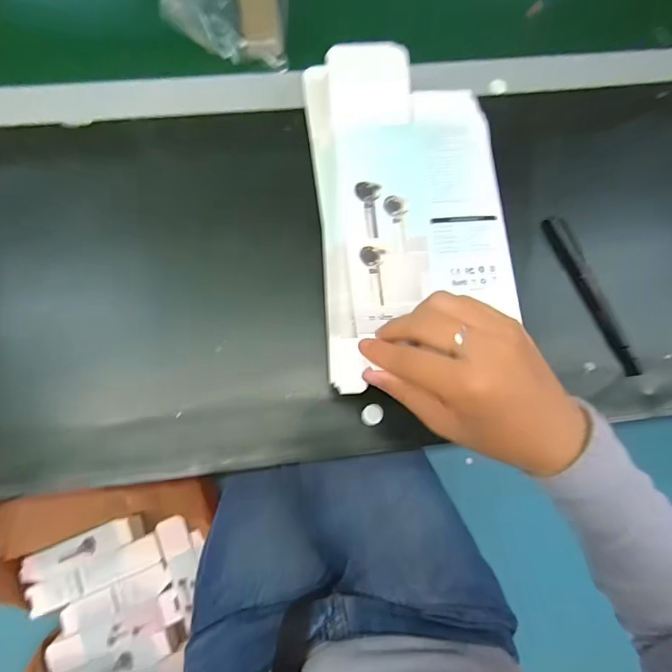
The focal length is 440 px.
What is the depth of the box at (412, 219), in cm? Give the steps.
Opposite edges: (331, 47), (364, 392)
Physical span ≈ 25.3 cm
Span in pixels = √((364 - 331)² + (392 - 47)²) = 347 px
Depth = focal length × physical span / span in pixels = 440 × 25.3 / 347 = 32.1 cm
